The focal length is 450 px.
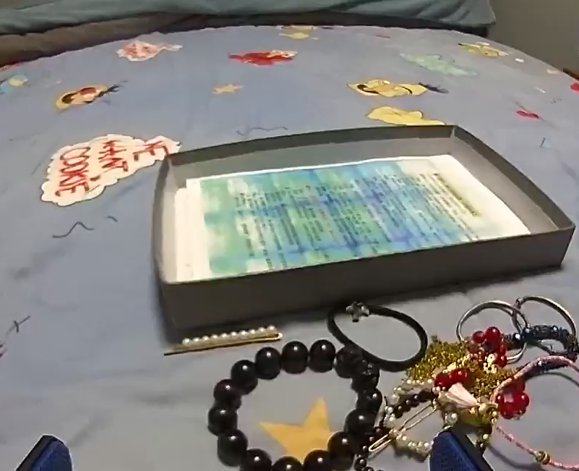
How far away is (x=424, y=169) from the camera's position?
422mm

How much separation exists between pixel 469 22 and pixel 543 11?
37.95 inches

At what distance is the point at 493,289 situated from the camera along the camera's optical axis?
280 mm

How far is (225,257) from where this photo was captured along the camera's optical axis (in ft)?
1.03

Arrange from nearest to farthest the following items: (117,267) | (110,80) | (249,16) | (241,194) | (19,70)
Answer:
1. (117,267)
2. (241,194)
3. (110,80)
4. (19,70)
5. (249,16)

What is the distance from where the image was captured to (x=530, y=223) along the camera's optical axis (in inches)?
13.28

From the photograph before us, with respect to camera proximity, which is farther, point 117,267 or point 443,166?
point 443,166

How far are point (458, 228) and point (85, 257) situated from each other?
0.29 m

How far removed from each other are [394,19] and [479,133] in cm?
81.8

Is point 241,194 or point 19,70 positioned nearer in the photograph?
point 241,194

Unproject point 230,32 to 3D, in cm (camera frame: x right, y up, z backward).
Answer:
(-13.7, 52.8, -105.7)

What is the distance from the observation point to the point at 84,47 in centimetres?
101.9

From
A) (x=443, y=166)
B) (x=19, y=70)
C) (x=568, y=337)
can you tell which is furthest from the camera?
(x=19, y=70)

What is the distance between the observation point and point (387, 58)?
825 millimetres

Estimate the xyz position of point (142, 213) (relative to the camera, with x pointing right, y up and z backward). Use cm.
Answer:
(-12.4, 2.1, -36.6)

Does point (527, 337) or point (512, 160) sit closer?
point (527, 337)

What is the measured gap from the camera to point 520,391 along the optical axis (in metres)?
0.21

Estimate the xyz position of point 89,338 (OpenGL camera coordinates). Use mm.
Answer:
(-123, -61, -249)

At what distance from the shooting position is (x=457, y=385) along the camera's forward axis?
0.674ft

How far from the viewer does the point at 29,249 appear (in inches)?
12.80

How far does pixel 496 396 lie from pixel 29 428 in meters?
0.25

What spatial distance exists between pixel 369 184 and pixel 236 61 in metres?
0.52
